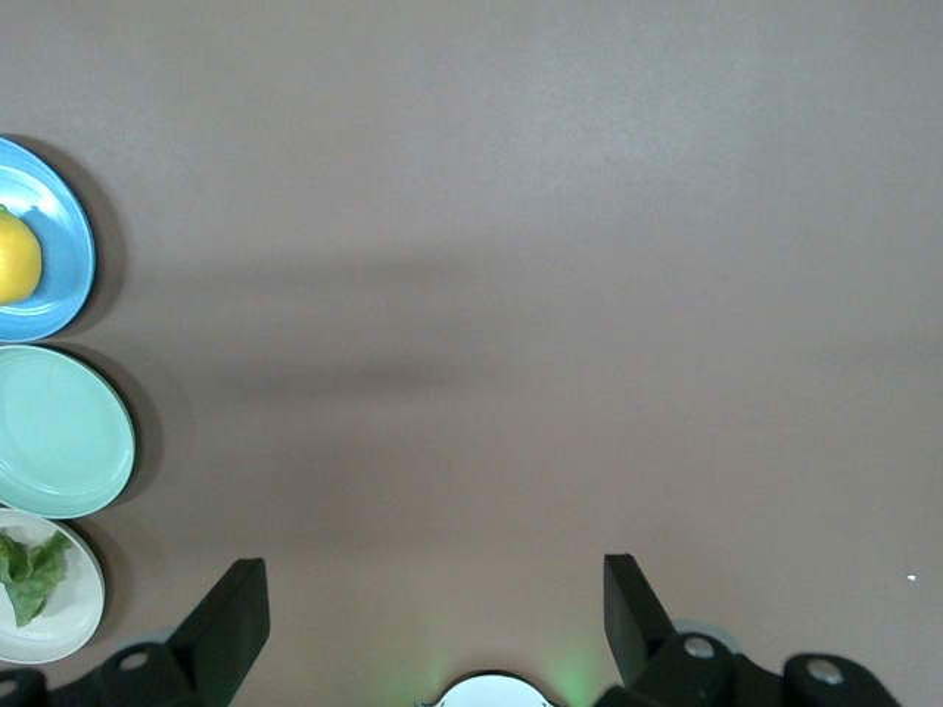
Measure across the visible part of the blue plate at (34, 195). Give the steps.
Physical size ≈ 16.4 cm
Opposite edges: (47, 165), (47, 335)
Apparent size = 335 - 165 = 170 px
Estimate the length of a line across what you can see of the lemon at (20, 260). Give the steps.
Physical size ≈ 7.3 cm
Opposite edges: (20, 221), (20, 299)
Apparent size = 299 - 221 = 78 px
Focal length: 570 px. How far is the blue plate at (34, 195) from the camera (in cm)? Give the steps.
Distance = focal length * physical size / apparent size = 570 * 16.4 / 170 = 55.0 cm
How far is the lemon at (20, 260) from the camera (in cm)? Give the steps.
Distance = focal length * physical size / apparent size = 570 * 7.3 / 78 = 53.3 cm
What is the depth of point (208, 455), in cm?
62.0
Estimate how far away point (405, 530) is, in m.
0.64
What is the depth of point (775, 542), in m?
0.63
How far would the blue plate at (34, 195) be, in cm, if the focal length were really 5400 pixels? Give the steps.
Distance = focal length * physical size / apparent size = 5400 * 16.4 / 170 = 520.9 cm
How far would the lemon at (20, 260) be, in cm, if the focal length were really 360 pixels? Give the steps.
Distance = focal length * physical size / apparent size = 360 * 7.3 / 78 = 33.7 cm
